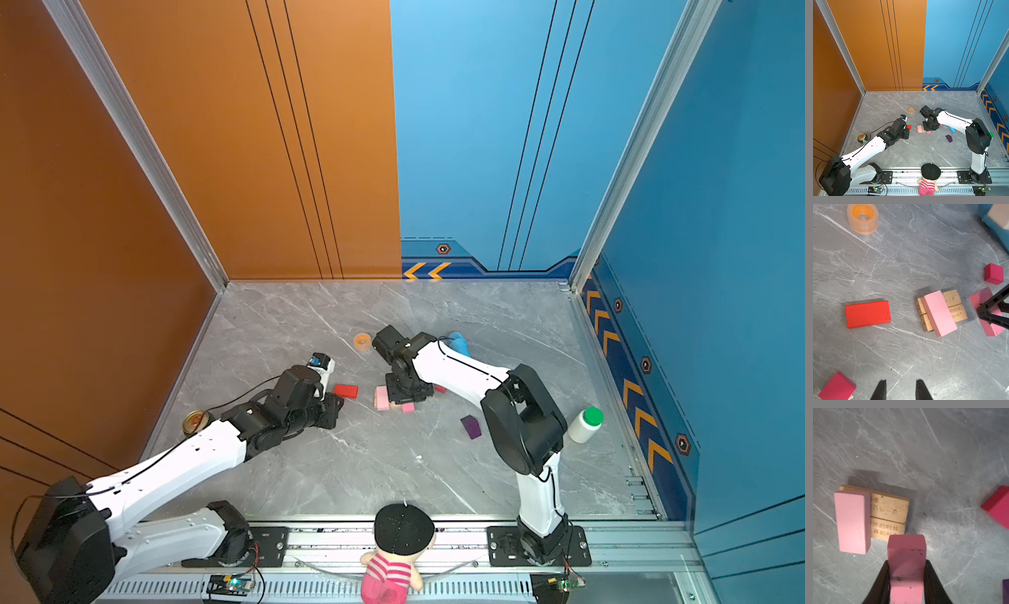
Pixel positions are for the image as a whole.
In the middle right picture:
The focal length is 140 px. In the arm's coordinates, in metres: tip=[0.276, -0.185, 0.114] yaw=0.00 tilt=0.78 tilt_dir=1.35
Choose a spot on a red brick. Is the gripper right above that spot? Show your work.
Red brick: at (868, 314)
Spot straight below the gripper: (884, 371)
Offset right in the image ≈ -0.027 m
Offset up in the image ≈ 0.073 m
Image right, in the arm's axes = (cos(yaw), sin(yaw)) = (cos(0.00), sin(0.00)) = (1.000, 0.000)
Image up, in the arm's axes = (-sin(yaw), cos(yaw)) = (0.000, 1.000)
Move = offset right × image right + offset up × image up = -0.027 × (1.000, 0.000) + 0.073 × (0.000, 1.000) = (-0.027, 0.073) m
Goal = tip + move = (0.276, -0.185) + (-0.027, 0.073) = (0.249, -0.112) m
Length of the move = √((-0.027)² + 0.073²) = 0.078 m
Lined up (within 0.02 m)? 0.078 ≥ 0.02, so no
